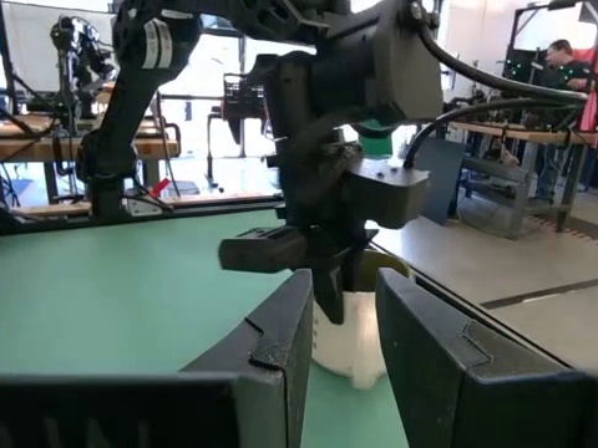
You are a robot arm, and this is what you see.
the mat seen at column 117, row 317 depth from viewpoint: 16.9 in
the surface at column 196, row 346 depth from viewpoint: 15.2 in
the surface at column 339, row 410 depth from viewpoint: 12.3 in
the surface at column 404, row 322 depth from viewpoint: 3.3 in
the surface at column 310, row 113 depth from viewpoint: 10.9 in
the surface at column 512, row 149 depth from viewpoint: 128.1 in
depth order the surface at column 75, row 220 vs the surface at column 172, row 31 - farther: the surface at column 75, row 220
